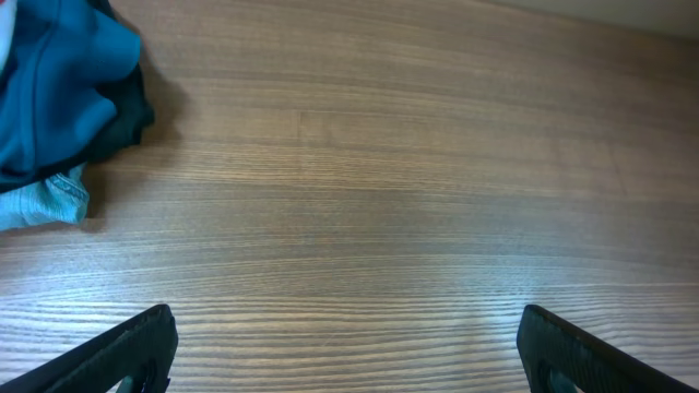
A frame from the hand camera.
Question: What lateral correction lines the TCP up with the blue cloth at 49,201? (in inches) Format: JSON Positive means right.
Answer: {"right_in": -9.8}

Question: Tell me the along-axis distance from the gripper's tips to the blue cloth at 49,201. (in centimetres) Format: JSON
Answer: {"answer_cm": 18.8}

